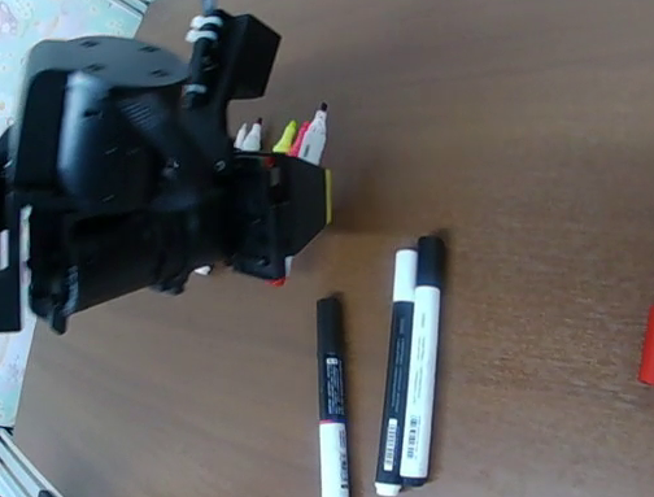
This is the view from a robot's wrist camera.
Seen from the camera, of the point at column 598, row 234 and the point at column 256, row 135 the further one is the point at column 256, row 135.
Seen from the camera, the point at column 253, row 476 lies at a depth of 0.36 m.
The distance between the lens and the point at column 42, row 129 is 0.19 m.
